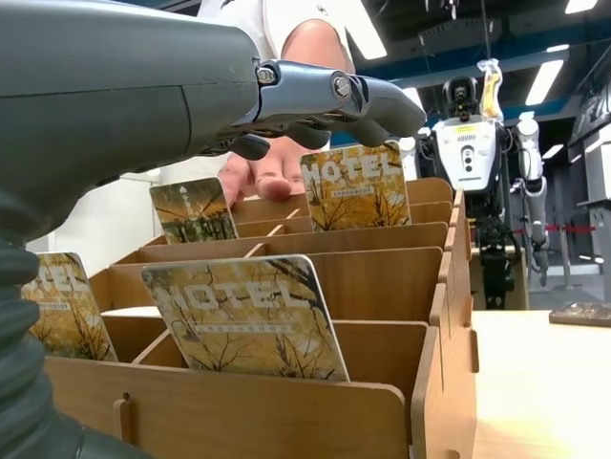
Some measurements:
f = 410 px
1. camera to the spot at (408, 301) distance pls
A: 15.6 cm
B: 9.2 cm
A
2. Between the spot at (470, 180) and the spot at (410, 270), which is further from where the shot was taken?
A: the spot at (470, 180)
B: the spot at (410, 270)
A
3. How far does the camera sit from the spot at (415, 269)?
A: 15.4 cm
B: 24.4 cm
A
